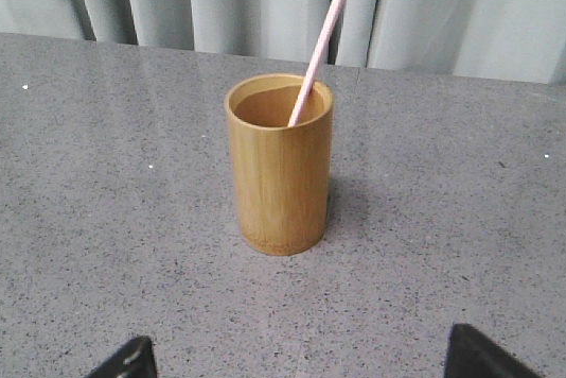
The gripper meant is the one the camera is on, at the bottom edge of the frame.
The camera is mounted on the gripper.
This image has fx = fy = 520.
1. Is the gripper pointing at the pale pink chopstick at (308, 76) tightly enough, meaning within 20mm?
no
2. Is the gripper pointing at the tan bamboo cup at (281, 161) tightly enough, meaning within 50mm?
yes
